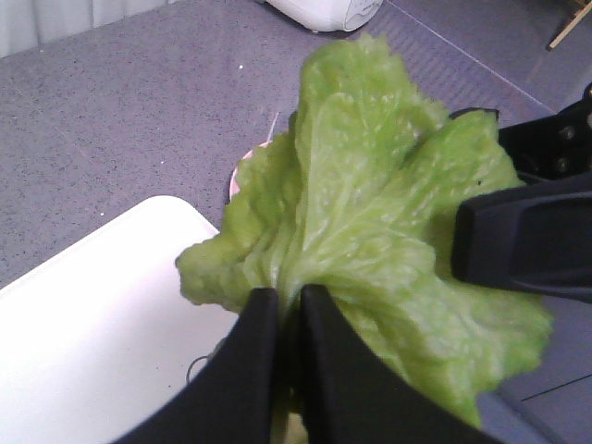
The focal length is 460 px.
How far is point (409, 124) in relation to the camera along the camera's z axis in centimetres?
15.1

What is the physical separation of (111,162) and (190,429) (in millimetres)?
499

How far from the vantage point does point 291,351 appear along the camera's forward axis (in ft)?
0.365

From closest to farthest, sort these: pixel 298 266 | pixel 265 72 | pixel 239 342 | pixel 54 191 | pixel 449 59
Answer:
pixel 239 342, pixel 298 266, pixel 54 191, pixel 265 72, pixel 449 59

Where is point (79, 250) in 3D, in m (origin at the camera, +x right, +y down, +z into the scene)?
(-0.196, 0.046, 0.436)

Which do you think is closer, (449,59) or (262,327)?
(262,327)

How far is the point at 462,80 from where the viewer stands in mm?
821

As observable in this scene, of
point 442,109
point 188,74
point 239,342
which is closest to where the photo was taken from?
point 239,342

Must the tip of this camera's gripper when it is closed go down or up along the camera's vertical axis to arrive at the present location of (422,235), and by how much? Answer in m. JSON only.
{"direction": "up", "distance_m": 0.020}

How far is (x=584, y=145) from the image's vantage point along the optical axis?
19.1 cm

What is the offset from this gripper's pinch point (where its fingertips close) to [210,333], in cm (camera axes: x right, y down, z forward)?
(-7.0, 9.2, 30.6)

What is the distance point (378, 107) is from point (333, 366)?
0.091 m

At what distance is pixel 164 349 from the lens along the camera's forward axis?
407 millimetres

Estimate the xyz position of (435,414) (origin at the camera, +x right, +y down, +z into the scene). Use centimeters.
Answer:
(2.1, 3.0, 6.5)

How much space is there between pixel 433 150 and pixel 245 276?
2.77 inches

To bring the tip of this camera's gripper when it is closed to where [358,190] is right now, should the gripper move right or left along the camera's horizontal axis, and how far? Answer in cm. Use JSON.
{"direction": "right", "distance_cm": 2.1}

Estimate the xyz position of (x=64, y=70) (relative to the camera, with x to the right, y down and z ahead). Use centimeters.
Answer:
(-28.1, -16.7, 58.6)

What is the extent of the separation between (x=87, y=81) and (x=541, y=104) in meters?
0.759

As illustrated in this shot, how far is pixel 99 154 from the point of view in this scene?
1.710 ft

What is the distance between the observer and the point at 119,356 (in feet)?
1.294

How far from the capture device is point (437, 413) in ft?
0.213

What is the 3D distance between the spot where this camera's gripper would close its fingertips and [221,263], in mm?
26

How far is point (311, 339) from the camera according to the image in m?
0.091

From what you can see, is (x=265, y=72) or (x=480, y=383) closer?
(x=480, y=383)

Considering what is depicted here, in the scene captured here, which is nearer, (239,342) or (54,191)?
(239,342)

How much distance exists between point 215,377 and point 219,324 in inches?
14.62

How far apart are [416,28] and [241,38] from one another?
0.371 metres
